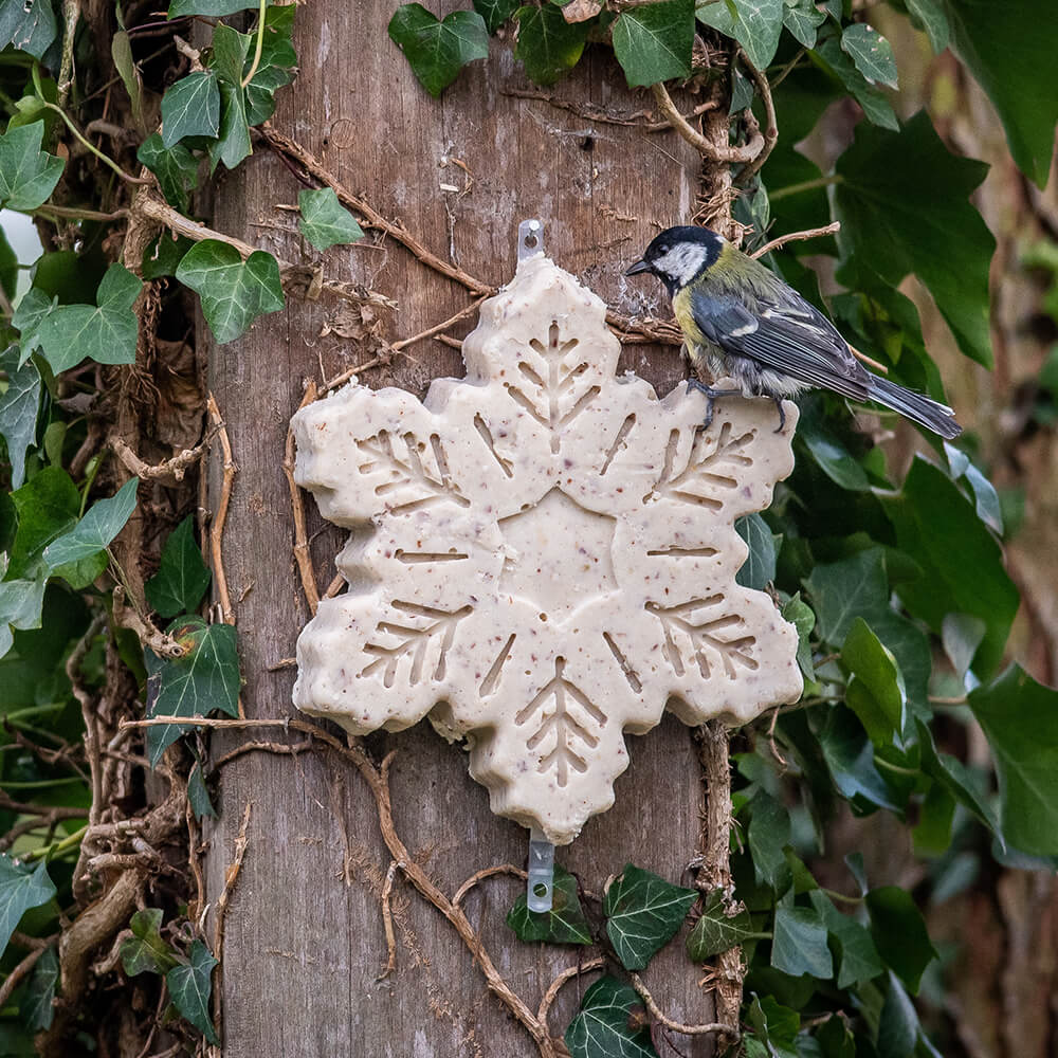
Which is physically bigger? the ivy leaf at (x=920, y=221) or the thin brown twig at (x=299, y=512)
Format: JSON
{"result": "ivy leaf"}
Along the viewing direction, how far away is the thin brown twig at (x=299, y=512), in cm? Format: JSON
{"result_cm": 68.3}
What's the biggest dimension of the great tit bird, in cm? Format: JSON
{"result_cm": 13.1}
